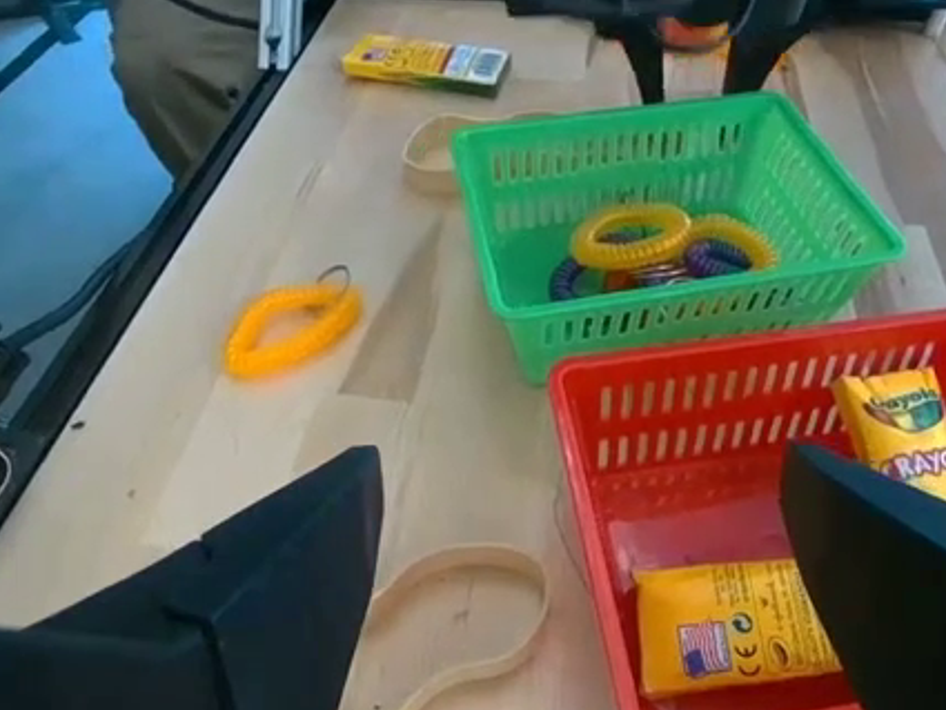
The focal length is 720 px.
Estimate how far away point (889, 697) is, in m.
0.08
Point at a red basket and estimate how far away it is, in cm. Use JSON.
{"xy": [680, 417], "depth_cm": 24.5}
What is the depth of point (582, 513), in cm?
19.0
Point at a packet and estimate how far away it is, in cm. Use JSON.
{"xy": [728, 626], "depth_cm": 20.3}
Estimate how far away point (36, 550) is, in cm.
24.4
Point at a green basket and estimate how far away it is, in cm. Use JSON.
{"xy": [724, 156], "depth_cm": 33.8}
